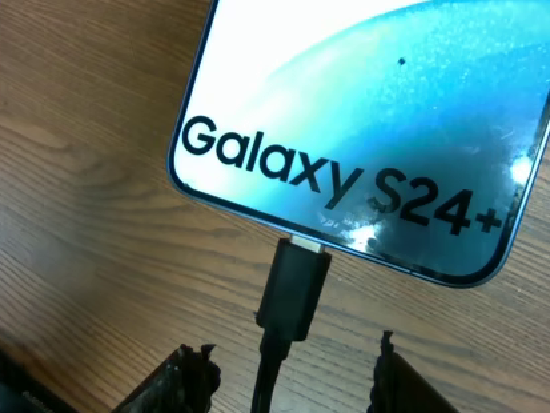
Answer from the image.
Prompt: For this image, determine the depth of pixel column 396, row 92.
a: 16.1 centimetres
b: 4.4 centimetres
c: 30.9 centimetres
d: 8.4 centimetres
Response: d

Prompt: Is it pixel column 5, row 37 or pixel column 265, row 83 that's farther from the camera?
a: pixel column 265, row 83
b: pixel column 5, row 37
Response: b

Prompt: What is the Euclidean distance between pixel column 265, row 83 and pixel column 43, row 116?
a: 62.4 centimetres
b: 37.9 centimetres
Response: b

Prompt: Estimate the real-world distance between pixel column 508, row 41 and pixel column 60, row 299.
a: 58.1 centimetres
b: 40.3 centimetres
c: 28.0 centimetres
d: 19.4 centimetres
Response: b

Prompt: Give the range difference of pixel column 60, row 299 relative to pixel column 508, row 41.
a: 31.0 centimetres
b: 15.4 centimetres
Response: a

Prompt: the camera and pixel column 43, row 116 less than 20 centimetres apart?
a: No
b: Yes
Response: a

Prompt: How much distance separates the camera from pixel column 139, row 321?
a: 71.0 centimetres
b: 282.9 centimetres
c: 35.6 centimetres
d: 141.7 centimetres
Response: c

